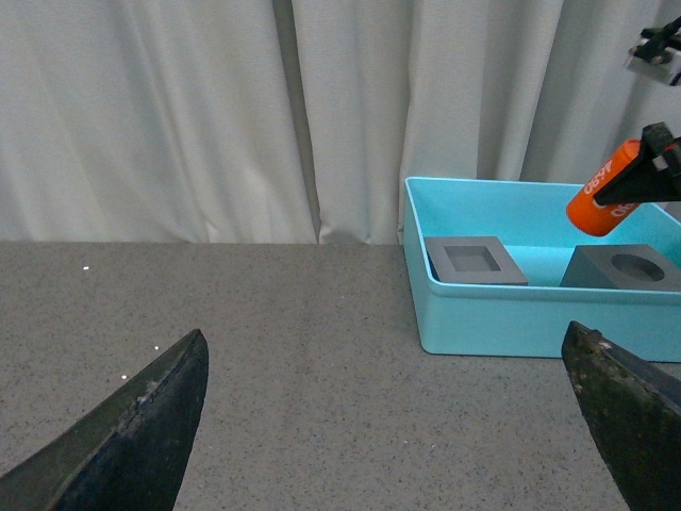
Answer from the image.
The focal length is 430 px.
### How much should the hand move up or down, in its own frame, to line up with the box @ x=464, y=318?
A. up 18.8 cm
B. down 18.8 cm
B.

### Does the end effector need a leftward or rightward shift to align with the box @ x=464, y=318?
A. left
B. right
B.

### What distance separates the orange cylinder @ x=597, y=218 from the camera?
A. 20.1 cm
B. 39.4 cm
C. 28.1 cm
B.

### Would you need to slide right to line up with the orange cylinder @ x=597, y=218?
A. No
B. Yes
B.

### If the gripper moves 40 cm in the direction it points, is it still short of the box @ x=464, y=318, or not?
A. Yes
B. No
B.

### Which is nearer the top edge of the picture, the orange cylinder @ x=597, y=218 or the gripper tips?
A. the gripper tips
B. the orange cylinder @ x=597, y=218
B.

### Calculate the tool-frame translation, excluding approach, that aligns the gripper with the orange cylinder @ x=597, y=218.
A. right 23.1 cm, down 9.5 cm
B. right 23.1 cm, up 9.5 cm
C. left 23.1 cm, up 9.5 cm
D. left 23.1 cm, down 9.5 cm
A.

